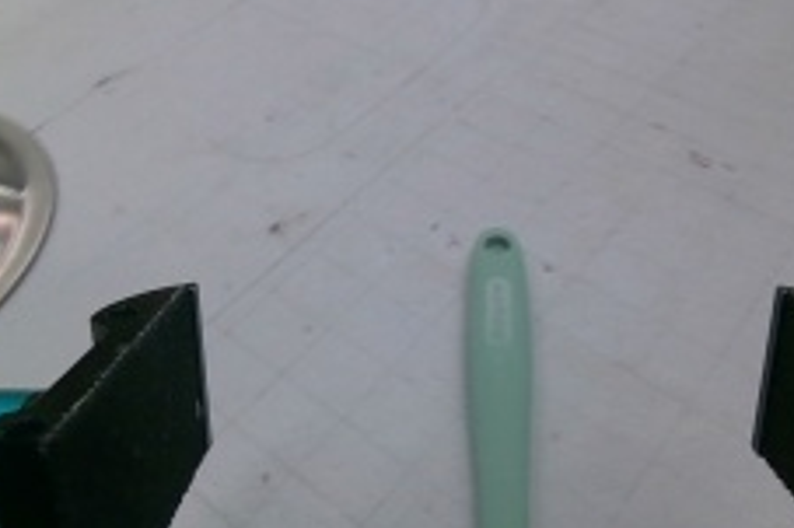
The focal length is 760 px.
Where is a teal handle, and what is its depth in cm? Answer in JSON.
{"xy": [498, 326], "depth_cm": 22.1}
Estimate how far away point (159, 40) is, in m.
0.328
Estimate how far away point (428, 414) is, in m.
0.206
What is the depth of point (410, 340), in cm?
22.1
